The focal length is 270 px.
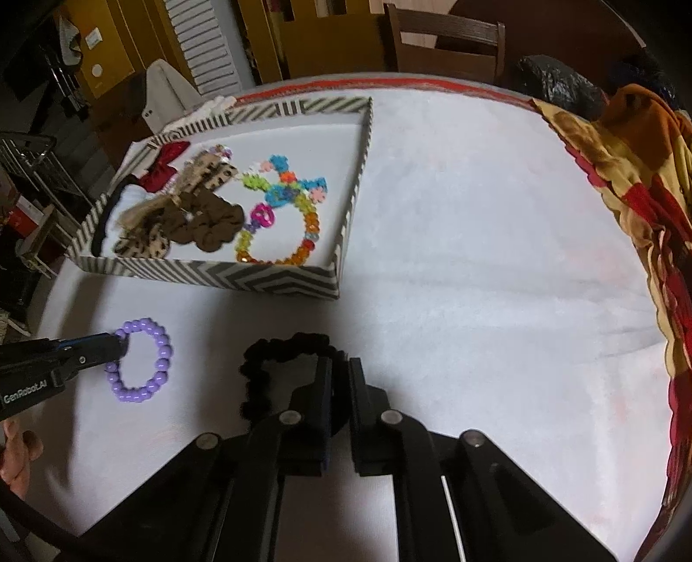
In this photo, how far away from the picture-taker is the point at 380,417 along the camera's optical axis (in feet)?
0.247

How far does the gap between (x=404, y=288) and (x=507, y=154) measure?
22.1 cm

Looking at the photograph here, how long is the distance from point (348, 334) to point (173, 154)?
34.3 centimetres

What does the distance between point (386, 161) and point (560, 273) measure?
17.9 centimetres

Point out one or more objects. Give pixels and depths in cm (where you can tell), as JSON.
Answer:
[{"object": "black scrunchie", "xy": [277, 352], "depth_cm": 13.8}, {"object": "table", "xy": [477, 260], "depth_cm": 16.7}, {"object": "red-and-yellow cloth", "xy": [643, 173]}]

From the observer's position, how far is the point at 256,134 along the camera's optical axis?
27.9cm

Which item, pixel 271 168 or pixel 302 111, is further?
pixel 302 111

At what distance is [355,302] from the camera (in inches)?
6.25

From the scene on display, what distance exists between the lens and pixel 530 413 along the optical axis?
0.113 m

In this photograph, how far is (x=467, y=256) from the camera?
17.0cm

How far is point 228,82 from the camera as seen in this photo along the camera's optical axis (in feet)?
2.475

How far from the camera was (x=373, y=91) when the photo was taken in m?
0.338

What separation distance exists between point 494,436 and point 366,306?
0.353ft

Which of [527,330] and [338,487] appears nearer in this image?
[338,487]

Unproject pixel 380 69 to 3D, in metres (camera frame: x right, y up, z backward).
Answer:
(0.122, 0.694, -0.666)

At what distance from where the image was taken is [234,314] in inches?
6.35

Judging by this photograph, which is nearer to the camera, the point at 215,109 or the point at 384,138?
the point at 384,138

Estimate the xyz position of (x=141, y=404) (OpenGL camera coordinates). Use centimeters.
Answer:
(-14.2, -8.4, -13.0)
